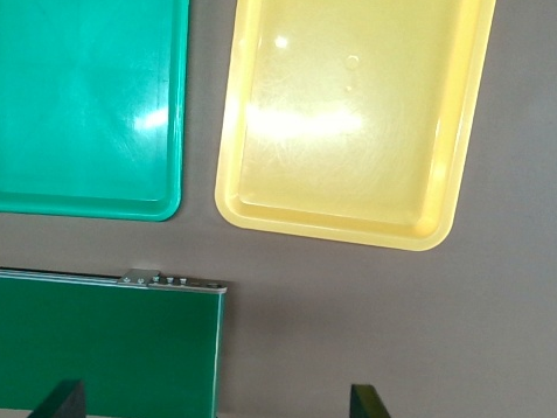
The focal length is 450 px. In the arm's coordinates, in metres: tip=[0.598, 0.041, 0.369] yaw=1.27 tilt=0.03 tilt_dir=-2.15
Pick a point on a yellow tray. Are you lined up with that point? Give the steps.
Yellow tray: pixel (361, 40)
Spot straight below the gripper: (249, 245)
Error right in the picture ≈ 0.127 m
Error up in the picture ≈ 0.230 m
Picture right, in the arm's axes = (cos(yaw), sin(yaw)) = (cos(1.27), sin(1.27)) = (0.296, 0.955)
Picture up, in the arm's axes = (-sin(yaw), cos(yaw)) = (-0.955, 0.296)
Move = error right × picture right + error up × picture up = 0.127 × (0.296, 0.955) + 0.230 × (-0.955, 0.296) = (-0.182, 0.189) m
New position = tip + move = (0.598, 0.041) + (-0.182, 0.189) = (0.416, 0.230) m
Distance to move = √((-0.182)² + 0.189²) = 0.262 m
Lined up (within 0.02 m)? 0.262 ≥ 0.02, so no
